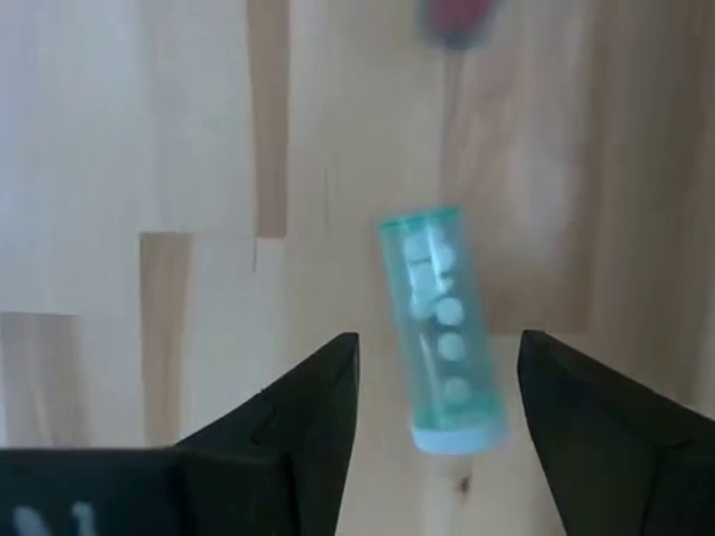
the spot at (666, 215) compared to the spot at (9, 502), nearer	spot at (9, 502)
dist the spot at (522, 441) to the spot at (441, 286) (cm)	5.5
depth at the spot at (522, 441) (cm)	14.4
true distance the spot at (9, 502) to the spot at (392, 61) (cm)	12.8
